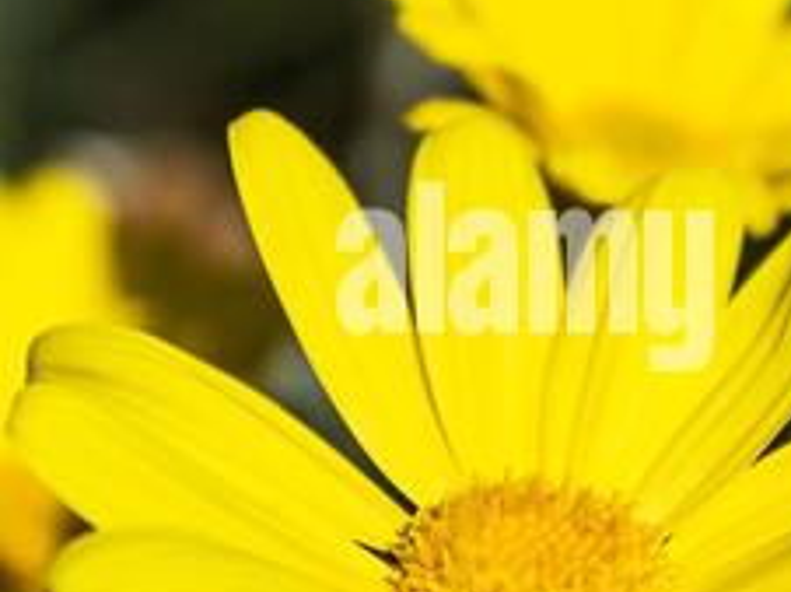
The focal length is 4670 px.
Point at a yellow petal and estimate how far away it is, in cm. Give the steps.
Position in the image: (337, 306)
Edge pixels: (253, 113), (432, 499)
Apparent span = sqrt((432 - 253)^2 + (499 - 113)^2) = 425 px
Actual span: about 2.4 cm
Distance = focal length * actual span / apparent span = 4670 * 2.4 / 425 = 26.4 cm
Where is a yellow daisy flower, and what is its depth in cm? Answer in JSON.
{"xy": [659, 29], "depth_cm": 32.7}
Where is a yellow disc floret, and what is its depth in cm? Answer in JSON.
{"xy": [533, 579], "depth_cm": 26.0}
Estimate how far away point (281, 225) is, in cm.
26.5
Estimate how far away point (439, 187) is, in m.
0.272
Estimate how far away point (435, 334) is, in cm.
27.0
